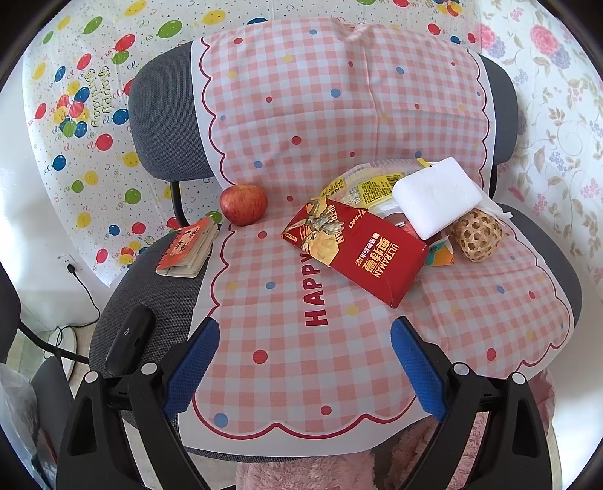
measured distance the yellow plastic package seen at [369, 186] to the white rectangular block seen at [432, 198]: 9.7cm
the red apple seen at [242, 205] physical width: 8.0cm
